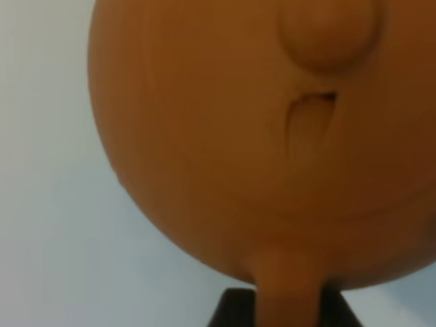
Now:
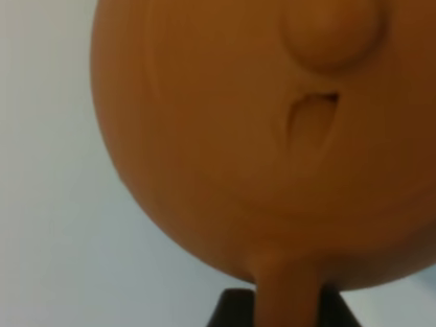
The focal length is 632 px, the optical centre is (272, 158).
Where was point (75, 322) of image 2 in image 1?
[47, 294]
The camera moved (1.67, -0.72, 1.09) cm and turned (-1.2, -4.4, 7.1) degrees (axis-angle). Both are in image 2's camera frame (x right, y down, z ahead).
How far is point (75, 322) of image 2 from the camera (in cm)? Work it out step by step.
In image 1: (47, 294)
Lens distortion: small
Without the rotation = (47, 294) rotated by (1.2, 4.4, -7.1) degrees = (118, 300)
Parallax in x = 118 - 75 = 43 px
Pixels from centre = 118 - 272 = -154 px
Depth = (focal length × move right - pixels from centre × move ahead) / parallax = (632 × 1.67 - (-154) × 1.09) / 43 = (1055.44 - (-167.86)) / 43 = 1223.3 / 43 = 28.4 cm
